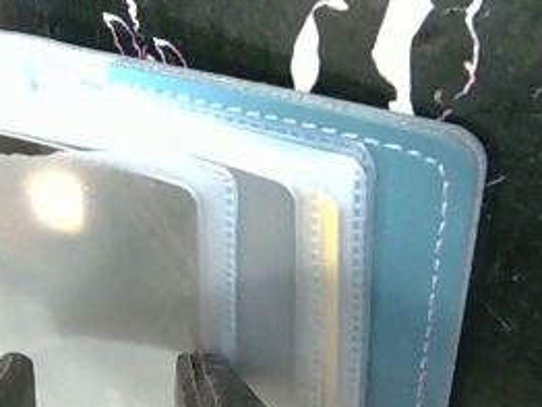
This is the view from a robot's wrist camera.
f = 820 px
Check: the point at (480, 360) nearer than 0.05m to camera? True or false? False
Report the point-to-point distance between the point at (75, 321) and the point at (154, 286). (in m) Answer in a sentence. The segment joining the point at (75, 321) and the point at (154, 286) has a length of 0.024m.
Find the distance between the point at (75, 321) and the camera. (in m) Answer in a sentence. From the look of it, the point at (75, 321) is 0.154m from the camera.
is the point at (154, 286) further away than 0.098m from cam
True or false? True
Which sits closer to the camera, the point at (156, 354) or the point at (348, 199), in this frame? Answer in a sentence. When the point at (156, 354) and the point at (348, 199) are compared by distance to the camera, the closer is the point at (348, 199).
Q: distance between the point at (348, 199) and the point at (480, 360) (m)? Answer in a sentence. From the point at (348, 199) to the point at (480, 360) it is 0.030m.
